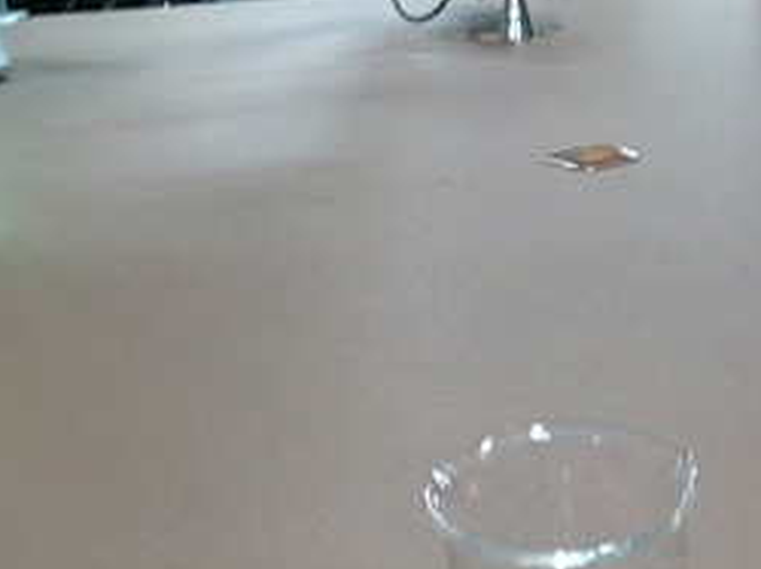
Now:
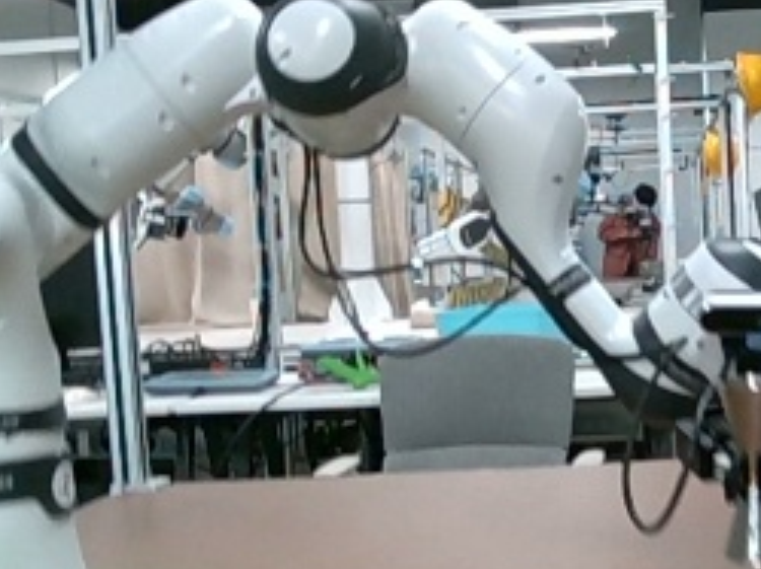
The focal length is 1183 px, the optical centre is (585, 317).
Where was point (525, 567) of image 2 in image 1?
[398, 33]
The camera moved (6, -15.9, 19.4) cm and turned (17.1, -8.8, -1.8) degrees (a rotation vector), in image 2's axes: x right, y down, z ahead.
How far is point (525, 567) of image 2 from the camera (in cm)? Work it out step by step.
Same point in image 1: (398, 33)
Lens distortion: small
Without the rotation = (398, 33) rotated by (-17.1, 8.8, 1.8) degrees = (588, 391)
Disparity in y = 391 - 567 = -176 px
Pixels from centre = 391 - 317 = 74 px
Depth = (focal length · move down - pixels from centre · move ahead) / disparity = (1183 · (-15.9) - 74 · 19.4) / (-176) = (-18809.7 - 1435.6) / (-176) = -20245.3 / (-176) = 115.0 cm
